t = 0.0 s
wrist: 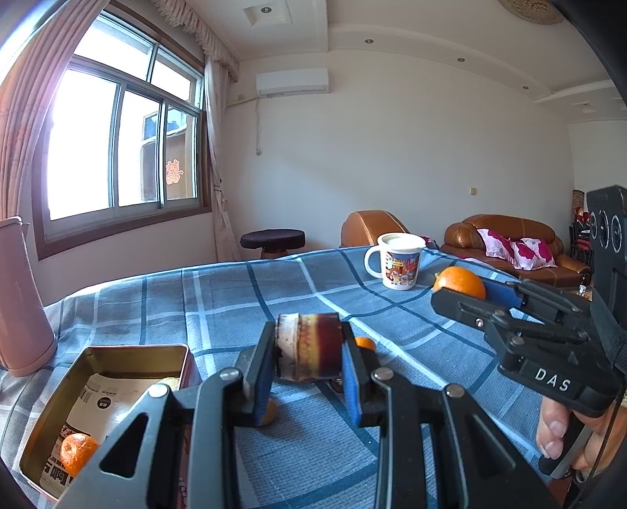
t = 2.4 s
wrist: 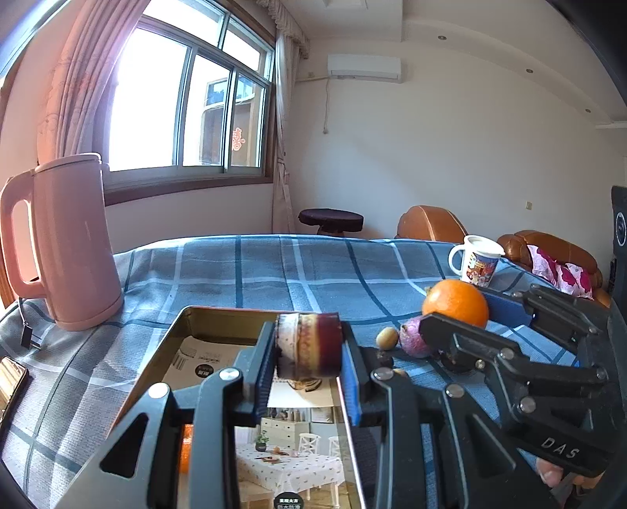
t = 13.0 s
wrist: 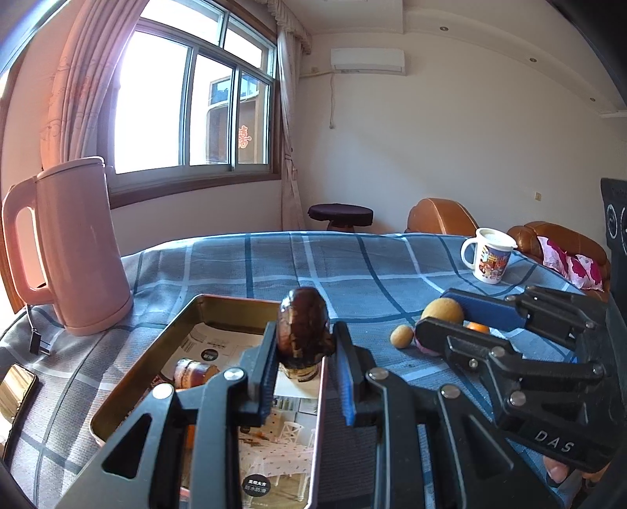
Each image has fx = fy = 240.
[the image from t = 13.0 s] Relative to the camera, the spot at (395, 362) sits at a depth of 0.23 m.
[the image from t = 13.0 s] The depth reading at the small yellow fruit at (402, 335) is 0.24 m.
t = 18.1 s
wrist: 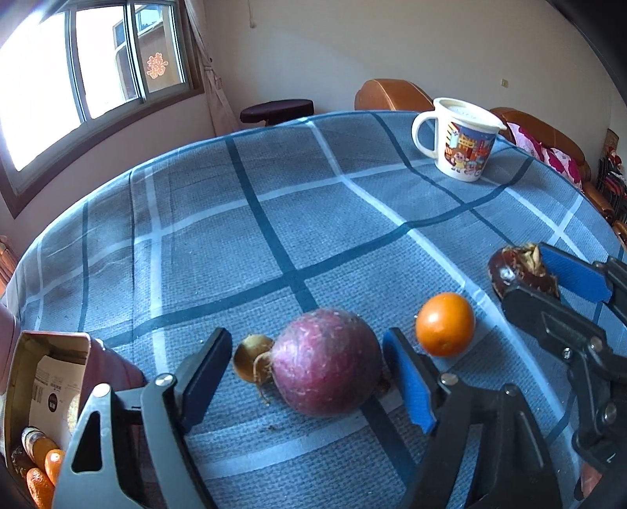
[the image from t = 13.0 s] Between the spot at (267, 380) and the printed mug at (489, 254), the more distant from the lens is the printed mug at (489, 254).
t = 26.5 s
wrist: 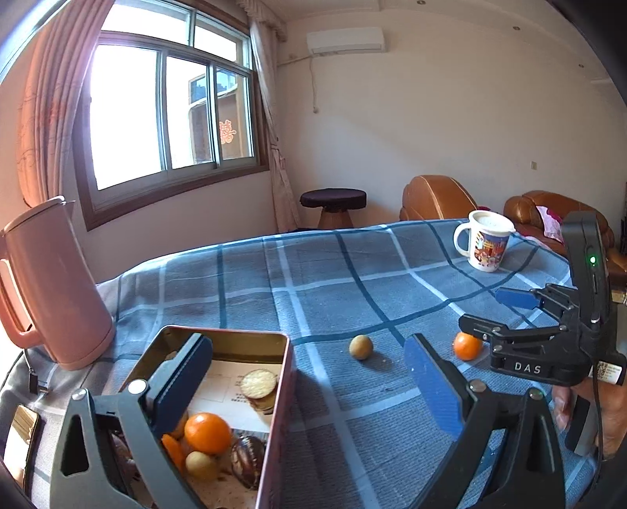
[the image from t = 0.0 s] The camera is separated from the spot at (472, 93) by 1.88 m.
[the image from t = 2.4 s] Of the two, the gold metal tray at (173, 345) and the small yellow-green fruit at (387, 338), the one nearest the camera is the gold metal tray.
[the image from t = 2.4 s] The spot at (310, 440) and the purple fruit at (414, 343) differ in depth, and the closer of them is the spot at (310, 440).
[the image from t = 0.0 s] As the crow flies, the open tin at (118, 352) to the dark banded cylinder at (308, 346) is 0.24 m.
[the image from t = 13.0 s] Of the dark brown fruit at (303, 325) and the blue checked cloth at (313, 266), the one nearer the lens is the dark brown fruit.
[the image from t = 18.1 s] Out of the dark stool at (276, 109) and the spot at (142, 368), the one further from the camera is the dark stool at (276, 109).
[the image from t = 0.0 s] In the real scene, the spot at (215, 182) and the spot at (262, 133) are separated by 0.75 m, point to point.
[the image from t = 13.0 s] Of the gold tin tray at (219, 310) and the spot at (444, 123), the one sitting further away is the spot at (444, 123).
